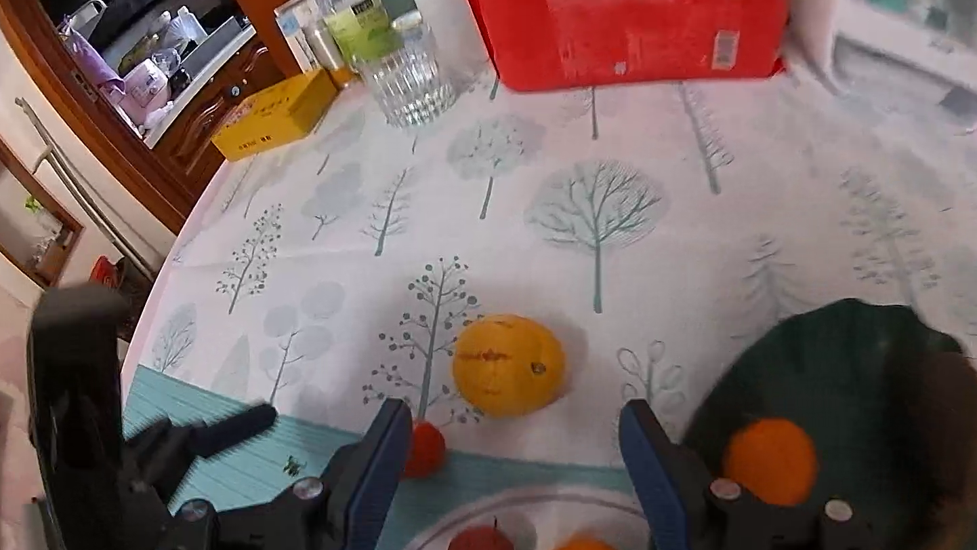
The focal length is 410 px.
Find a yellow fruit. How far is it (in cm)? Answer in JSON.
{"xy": [509, 364], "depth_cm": 18.3}
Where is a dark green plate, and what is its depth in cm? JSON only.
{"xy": [851, 360], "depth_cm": 16.8}
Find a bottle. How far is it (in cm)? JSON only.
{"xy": [350, 11], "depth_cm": 36.8}
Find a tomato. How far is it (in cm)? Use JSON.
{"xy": [426, 447], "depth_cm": 19.9}
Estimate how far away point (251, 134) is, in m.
0.440
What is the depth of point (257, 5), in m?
0.418
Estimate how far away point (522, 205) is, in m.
0.292
